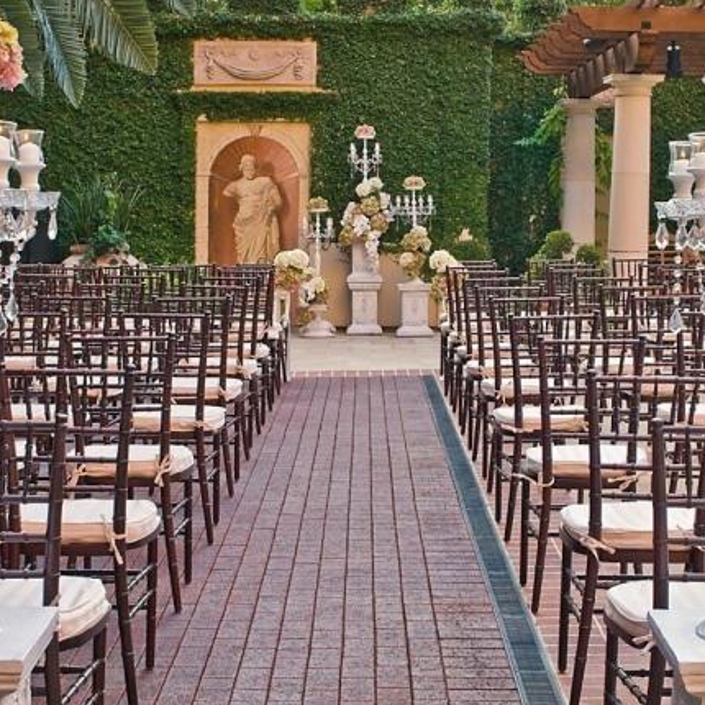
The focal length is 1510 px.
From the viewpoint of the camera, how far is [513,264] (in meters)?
20.8

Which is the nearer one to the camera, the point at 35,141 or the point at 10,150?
the point at 10,150

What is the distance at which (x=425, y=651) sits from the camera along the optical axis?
5.01 meters

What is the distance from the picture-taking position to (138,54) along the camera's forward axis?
9.44 m

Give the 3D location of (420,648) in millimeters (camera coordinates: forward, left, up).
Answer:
(5044, -227, -989)

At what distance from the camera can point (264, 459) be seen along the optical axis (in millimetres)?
8823

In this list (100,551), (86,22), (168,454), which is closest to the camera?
(100,551)

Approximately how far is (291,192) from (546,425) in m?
14.3

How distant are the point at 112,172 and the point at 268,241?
7.30ft

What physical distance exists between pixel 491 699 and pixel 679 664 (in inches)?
59.3

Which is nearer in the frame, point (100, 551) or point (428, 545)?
point (100, 551)

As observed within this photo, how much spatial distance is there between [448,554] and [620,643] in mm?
1354

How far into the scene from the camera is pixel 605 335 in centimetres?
723

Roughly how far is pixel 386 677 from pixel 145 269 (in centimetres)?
836

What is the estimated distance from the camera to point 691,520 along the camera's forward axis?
15.5 feet

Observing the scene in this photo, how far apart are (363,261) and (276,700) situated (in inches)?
539

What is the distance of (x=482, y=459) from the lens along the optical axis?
8.57m

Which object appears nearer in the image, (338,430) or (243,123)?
(338,430)

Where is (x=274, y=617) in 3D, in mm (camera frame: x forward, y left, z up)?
(5421, 279, -950)

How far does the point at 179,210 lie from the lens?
19.4m

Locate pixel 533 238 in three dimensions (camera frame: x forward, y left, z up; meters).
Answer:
(20.64, -2.48, 1.56)

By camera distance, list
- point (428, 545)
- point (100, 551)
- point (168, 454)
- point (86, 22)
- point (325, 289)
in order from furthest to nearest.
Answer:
point (325, 289) → point (86, 22) → point (428, 545) → point (168, 454) → point (100, 551)

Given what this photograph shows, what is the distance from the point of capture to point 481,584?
19.4 ft
